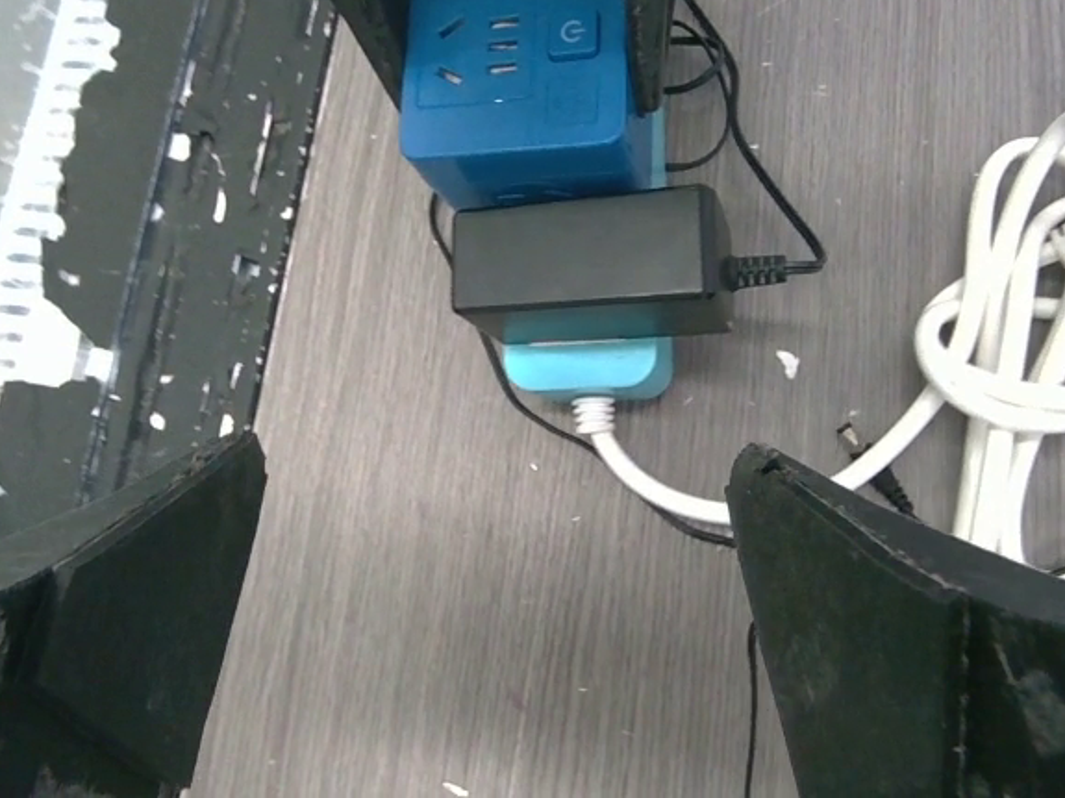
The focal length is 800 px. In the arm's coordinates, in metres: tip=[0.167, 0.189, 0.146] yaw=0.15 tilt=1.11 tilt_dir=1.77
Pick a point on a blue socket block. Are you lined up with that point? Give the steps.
Blue socket block: at (525, 130)
Spot straight below the gripper: (533, 502)
Gap right in the image ≈ 0.005 m
Gap up in the image ≈ 0.084 m
Image right, in the arm's axes = (cos(yaw), sin(yaw)) = (cos(0.15), sin(0.15)) = (0.989, 0.149)
Image up, in the arm's axes = (-sin(yaw), cos(yaw)) = (-0.149, 0.989)
Move = gap right × image right + gap up × image up = 0.005 × (0.989, 0.149) + 0.084 × (-0.149, 0.989) = (-0.008, 0.084) m
New position = tip + move = (0.167, 0.189) + (-0.008, 0.084) = (0.159, 0.273) m
Length of the move = √((-0.008)² + 0.084²) = 0.084 m
Lined up (within 0.02 m)? 0.084 ≥ 0.02, so no
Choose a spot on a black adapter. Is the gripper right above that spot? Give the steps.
Black adapter: at (601, 269)
Spot straight below the gripper: (533, 502)
Gap right in the image ≈ 0.022 m
Gap up in the image ≈ 0.053 m
Image right, in the arm's axes = (cos(yaw), sin(yaw)) = (cos(0.15), sin(0.15)) = (0.989, 0.149)
Image up, in the arm's axes = (-sin(yaw), cos(yaw)) = (-0.149, 0.989)
Move = gap right × image right + gap up × image up = 0.022 × (0.989, 0.149) + 0.053 × (-0.149, 0.989) = (0.014, 0.056) m
New position = tip + move = (0.167, 0.189) + (0.014, 0.056) = (0.181, 0.245) m
Length of the move = √(0.014² + 0.056²) = 0.058 m
Lined up (within 0.02 m)? 0.058 ≥ 0.02, so no
